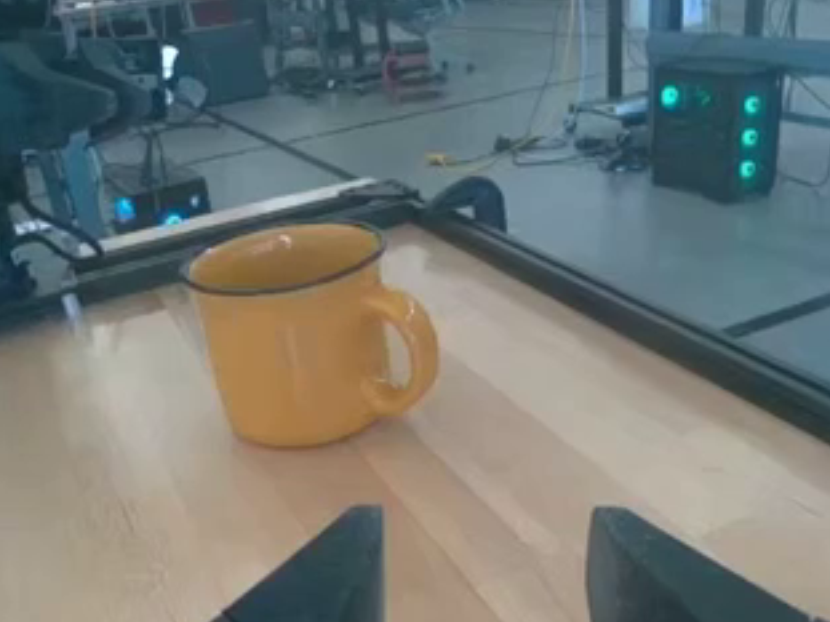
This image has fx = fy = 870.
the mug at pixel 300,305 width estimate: 10.9 cm
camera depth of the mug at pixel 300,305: 42.3 cm
